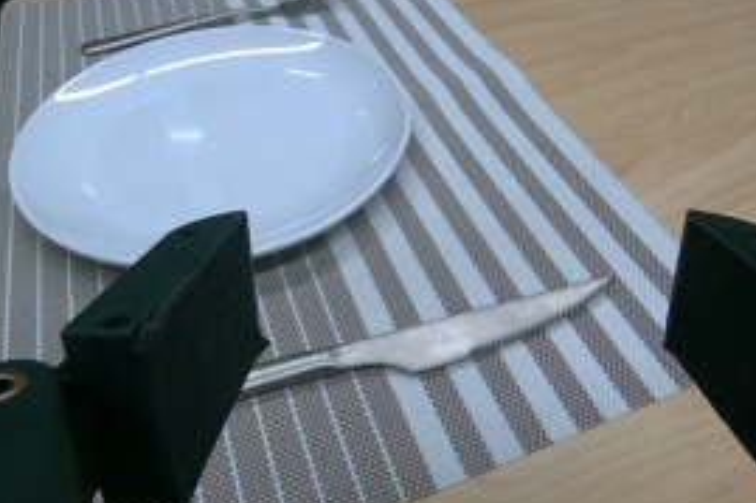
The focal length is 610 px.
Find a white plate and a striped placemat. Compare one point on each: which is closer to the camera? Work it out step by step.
White plate: at (234, 119), depth ≈ 34.6 cm
Striped placemat: at (501, 220), depth ≈ 29.7 cm
Depths: 29.7 < 34.6
Closer: striped placemat
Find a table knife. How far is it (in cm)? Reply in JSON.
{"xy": [420, 349], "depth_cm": 24.3}
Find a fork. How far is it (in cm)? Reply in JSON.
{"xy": [304, 4], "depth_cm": 43.8}
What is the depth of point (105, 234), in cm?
28.0
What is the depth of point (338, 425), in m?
0.23
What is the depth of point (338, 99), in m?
0.36
